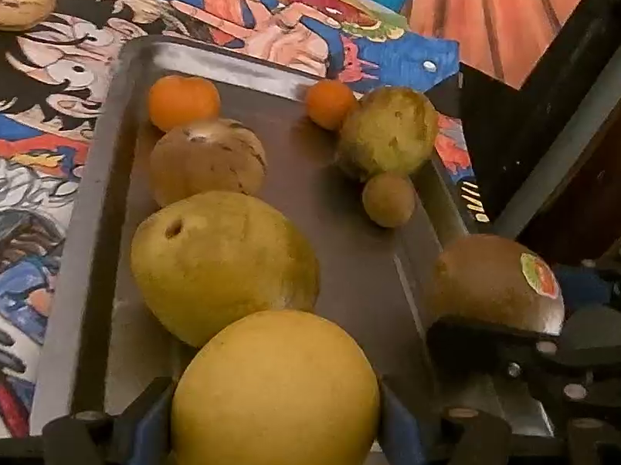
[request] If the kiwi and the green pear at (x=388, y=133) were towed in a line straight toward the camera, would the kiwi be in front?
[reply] yes
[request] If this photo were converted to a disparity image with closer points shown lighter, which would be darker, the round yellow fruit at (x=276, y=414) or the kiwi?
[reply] the kiwi
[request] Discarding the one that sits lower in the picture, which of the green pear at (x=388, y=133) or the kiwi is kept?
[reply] the green pear
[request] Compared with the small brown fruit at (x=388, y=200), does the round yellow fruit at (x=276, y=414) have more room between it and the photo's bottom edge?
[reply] no
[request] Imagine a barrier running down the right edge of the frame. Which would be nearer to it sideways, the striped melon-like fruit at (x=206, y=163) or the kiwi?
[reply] the kiwi
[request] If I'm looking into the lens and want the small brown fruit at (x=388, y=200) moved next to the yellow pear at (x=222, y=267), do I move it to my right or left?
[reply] right
